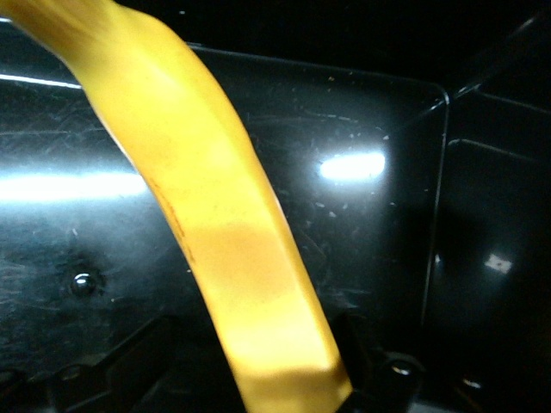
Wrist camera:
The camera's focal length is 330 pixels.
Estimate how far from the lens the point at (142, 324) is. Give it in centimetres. 14.3 centimetres.
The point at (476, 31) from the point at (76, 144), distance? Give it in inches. 6.4 inches.
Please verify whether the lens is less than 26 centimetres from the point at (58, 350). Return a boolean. True
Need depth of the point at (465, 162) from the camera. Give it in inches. 5.4 inches.
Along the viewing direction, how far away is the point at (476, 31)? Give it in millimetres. 116 millimetres.
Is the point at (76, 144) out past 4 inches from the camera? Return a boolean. True
